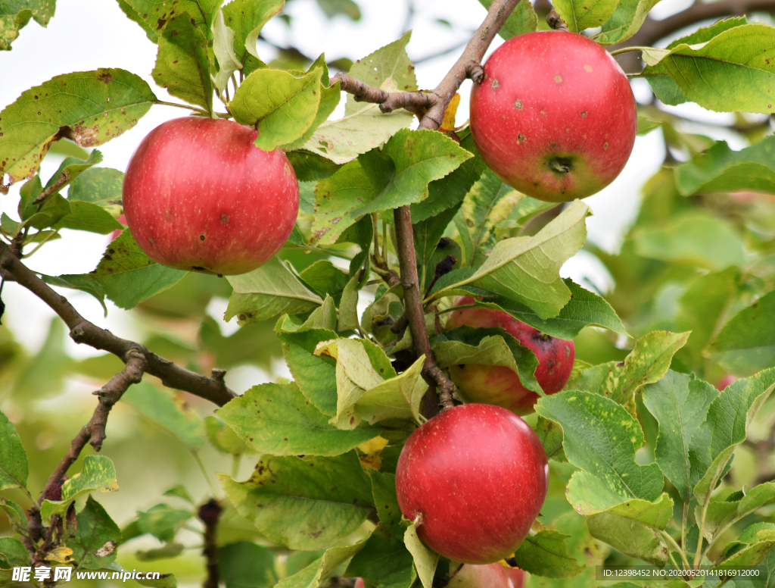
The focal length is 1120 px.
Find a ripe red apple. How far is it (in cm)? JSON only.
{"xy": [209, 197], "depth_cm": 45.1}
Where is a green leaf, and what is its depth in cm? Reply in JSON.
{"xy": [287, 423], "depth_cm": 49.3}
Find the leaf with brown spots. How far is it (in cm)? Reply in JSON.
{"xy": [303, 498], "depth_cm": 52.4}
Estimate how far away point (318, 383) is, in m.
0.47
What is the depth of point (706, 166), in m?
0.68
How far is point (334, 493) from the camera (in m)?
0.53
